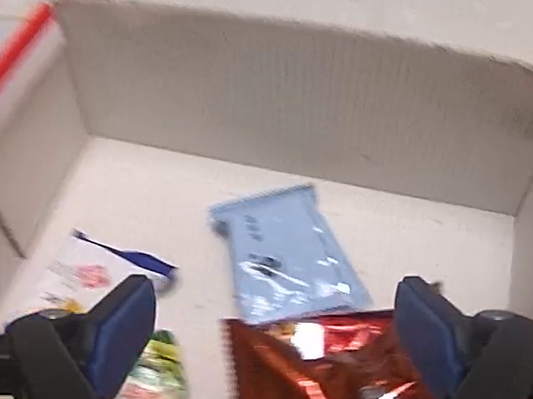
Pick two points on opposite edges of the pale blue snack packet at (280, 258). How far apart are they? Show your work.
Real size ≈ 5.4 cm
Edges: (233, 274), (337, 241)
Apparent size = √((337 − 233)² + (274 − 241)²) = 109 px
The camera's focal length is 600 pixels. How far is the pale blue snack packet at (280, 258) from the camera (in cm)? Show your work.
Distance from the camera = focal length × real size ÷ apparent size = 600 × 5.4 ÷ 109 = 29.7 cm
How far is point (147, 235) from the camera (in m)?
0.33
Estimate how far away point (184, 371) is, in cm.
27.5
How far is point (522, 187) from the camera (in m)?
0.31
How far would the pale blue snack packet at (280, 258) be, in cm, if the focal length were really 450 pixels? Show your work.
Distance from the camera = focal length × real size ÷ apparent size = 450 × 5.4 ÷ 109 = 22.3 cm
